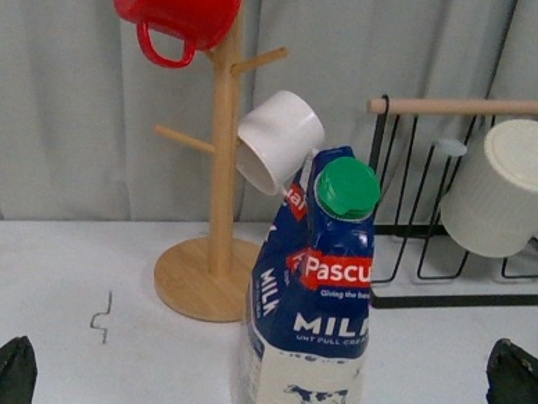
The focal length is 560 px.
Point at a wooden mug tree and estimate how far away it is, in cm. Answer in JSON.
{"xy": [203, 276], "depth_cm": 52.8}
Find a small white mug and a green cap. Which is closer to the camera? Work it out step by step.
Small white mug: at (523, 168), depth ≈ 42.1 cm
Green cap: at (347, 189), depth ≈ 27.4 cm
Compare the depths: 27.4 < 42.1
Closer to the camera: green cap
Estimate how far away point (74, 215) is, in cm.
63.1
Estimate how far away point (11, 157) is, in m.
0.571
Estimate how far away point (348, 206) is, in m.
0.271
